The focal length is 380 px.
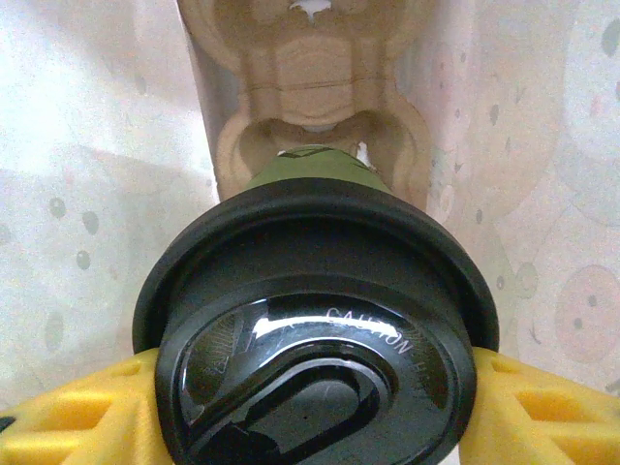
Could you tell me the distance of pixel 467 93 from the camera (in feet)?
0.52

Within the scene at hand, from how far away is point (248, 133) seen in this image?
0.616ft

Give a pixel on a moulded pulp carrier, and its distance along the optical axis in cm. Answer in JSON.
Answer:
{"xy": [310, 87], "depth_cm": 17.7}

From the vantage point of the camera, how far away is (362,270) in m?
0.07

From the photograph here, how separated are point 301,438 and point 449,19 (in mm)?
173

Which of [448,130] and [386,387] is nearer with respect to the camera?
[386,387]

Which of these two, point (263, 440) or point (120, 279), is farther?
point (120, 279)

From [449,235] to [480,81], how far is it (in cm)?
9.4

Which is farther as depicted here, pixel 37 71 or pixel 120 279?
pixel 120 279

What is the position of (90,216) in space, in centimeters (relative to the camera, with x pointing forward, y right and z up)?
(11.0, -6.4, 0.4)

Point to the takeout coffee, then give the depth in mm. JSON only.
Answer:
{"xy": [320, 320], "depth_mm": 70}

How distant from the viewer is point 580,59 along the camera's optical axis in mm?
93

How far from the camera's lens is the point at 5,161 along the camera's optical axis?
8.4 centimetres

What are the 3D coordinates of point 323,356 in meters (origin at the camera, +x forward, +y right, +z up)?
(0.072, 0.002, -0.024)

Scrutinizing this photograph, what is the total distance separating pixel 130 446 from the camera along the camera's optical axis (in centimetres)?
6.7

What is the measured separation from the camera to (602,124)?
87mm

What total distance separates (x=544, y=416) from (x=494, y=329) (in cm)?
2.1

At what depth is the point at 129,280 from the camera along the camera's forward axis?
126 millimetres

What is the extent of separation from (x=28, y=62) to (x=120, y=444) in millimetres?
88
